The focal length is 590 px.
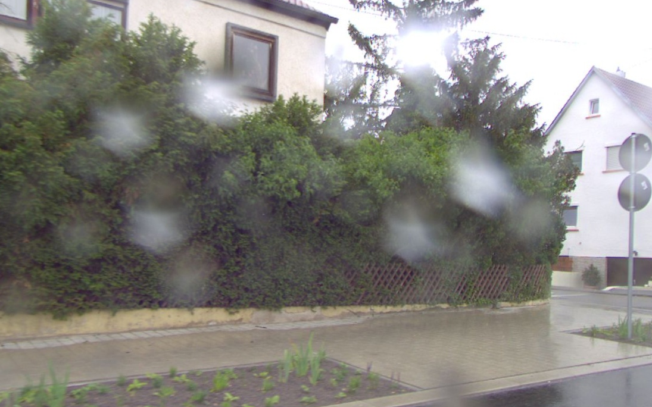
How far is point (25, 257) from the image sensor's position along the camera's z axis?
7232 mm

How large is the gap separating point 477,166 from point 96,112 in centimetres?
718

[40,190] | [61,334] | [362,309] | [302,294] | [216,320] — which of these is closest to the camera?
[40,190]

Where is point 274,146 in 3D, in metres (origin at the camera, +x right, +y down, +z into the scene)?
(-0.82, -0.83, 9.04)

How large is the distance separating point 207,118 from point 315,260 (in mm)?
3062

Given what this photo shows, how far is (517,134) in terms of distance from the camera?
12061 mm

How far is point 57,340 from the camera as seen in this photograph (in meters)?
7.43

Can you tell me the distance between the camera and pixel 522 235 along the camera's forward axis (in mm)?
14033

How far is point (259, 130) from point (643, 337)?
6762 millimetres

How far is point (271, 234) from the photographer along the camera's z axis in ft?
30.8

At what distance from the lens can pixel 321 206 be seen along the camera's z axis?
9.60m

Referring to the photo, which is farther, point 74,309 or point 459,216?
point 459,216

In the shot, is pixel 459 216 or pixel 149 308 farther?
pixel 459 216

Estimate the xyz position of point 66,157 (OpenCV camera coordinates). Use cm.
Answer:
(-331, -57, 718)

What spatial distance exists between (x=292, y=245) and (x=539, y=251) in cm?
762

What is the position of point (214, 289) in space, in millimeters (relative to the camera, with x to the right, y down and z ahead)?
(-1801, 1320, 9171)

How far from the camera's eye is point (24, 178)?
6737mm

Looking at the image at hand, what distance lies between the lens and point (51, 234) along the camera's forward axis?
24.0 ft

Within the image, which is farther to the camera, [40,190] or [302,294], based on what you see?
[302,294]

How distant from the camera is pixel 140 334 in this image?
8231 millimetres

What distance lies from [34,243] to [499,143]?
9.68 m

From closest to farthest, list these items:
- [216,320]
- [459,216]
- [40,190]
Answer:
[40,190]
[216,320]
[459,216]

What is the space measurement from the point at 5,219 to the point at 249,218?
351cm
